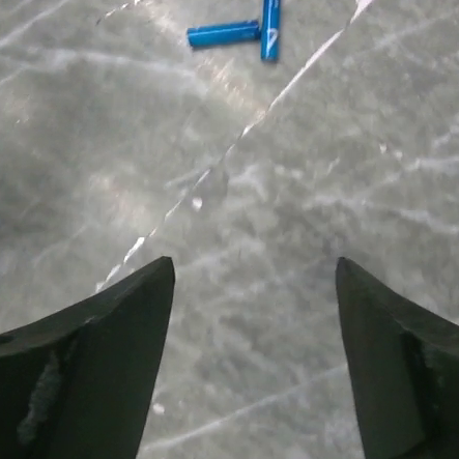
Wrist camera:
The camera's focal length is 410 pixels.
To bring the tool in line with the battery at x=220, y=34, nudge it left.
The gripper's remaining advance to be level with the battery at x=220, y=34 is 155 mm.
